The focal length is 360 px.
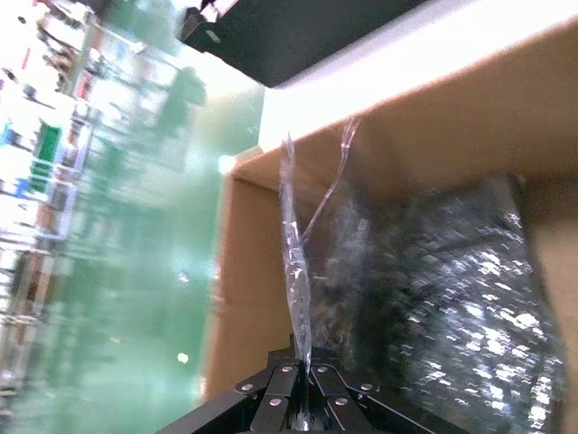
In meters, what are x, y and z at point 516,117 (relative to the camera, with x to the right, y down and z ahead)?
(0.119, -0.051, 0.182)

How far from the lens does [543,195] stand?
24.4 cm

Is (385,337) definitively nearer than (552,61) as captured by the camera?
No

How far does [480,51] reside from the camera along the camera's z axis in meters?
0.321

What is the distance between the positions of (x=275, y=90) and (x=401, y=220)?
33.7 centimetres

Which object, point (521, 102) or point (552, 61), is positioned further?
point (521, 102)

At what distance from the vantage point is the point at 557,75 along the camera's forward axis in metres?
0.151

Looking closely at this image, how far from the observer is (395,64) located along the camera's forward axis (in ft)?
1.283

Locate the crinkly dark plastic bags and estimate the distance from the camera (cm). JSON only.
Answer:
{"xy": [452, 299], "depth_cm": 25.8}

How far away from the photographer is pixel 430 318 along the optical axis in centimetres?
26.7

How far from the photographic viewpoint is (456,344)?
24.8cm

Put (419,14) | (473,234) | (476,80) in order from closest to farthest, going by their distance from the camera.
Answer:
(476,80)
(473,234)
(419,14)

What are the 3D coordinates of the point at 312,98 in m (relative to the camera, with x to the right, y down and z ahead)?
(0.036, -0.160, 0.484)

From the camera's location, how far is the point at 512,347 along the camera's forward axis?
0.729 feet

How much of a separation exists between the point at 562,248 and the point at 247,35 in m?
0.401

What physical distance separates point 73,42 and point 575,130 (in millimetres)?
5064

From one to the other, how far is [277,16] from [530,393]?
0.425 m

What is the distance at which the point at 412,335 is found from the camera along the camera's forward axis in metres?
0.275
